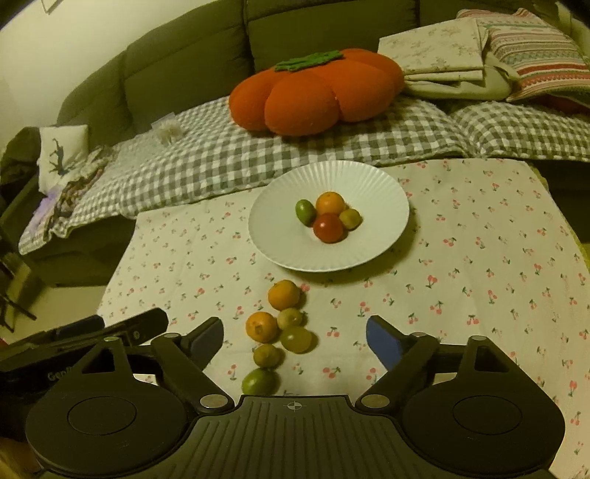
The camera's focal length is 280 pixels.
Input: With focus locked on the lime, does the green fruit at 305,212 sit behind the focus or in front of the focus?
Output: behind the focus
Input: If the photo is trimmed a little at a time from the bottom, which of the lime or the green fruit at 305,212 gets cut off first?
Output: the lime
